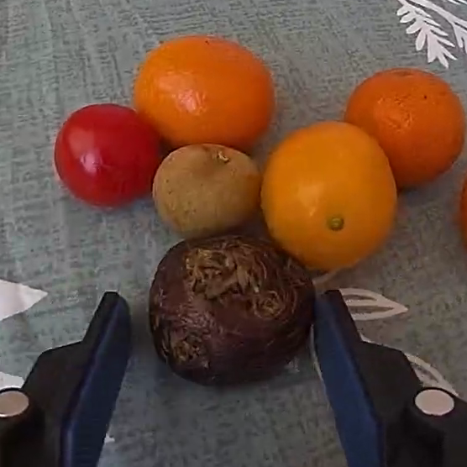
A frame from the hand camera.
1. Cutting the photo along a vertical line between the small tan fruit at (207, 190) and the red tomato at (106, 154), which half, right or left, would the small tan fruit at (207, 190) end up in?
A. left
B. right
B.
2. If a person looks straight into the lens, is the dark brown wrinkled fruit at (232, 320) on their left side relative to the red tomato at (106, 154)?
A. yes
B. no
A.
